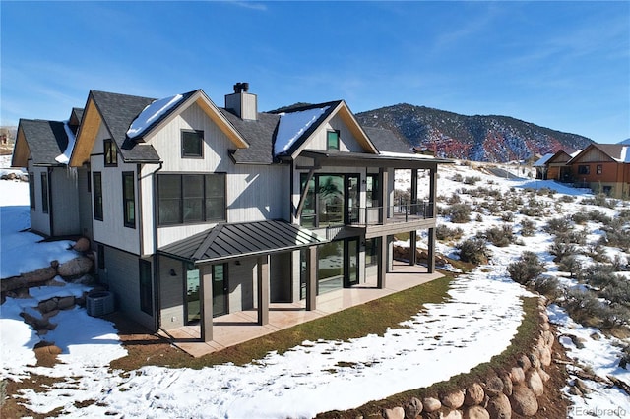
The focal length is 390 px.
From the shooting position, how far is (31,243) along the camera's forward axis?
16.6 m

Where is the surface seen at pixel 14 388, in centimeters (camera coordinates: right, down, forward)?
(-700, 416, 909)

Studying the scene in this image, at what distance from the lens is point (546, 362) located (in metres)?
11.9

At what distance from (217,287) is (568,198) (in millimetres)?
38316

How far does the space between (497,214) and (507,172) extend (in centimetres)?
3082

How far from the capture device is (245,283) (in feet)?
48.6

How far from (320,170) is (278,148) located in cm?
199

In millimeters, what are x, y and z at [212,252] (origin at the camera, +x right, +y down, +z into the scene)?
(-3097, 1289, 11758)

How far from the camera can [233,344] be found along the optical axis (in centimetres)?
1170

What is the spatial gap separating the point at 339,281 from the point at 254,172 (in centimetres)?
645

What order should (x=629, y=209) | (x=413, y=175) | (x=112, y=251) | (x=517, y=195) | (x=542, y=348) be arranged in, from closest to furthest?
(x=542, y=348) < (x=112, y=251) < (x=413, y=175) < (x=629, y=209) < (x=517, y=195)

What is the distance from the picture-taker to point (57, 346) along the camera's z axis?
1145 centimetres

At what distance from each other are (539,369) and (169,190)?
12.4m

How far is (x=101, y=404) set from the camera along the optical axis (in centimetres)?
854

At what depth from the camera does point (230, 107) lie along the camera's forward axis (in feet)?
56.5

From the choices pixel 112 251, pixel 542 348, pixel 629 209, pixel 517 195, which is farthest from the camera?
pixel 517 195

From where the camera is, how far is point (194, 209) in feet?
43.5

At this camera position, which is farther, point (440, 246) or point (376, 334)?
point (440, 246)

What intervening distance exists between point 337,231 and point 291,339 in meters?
5.73

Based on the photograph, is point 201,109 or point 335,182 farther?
point 335,182

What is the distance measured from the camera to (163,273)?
1262cm

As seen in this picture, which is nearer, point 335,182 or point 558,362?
point 558,362

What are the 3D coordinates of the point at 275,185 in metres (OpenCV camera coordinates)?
(-1.60, -0.97, 15.63)
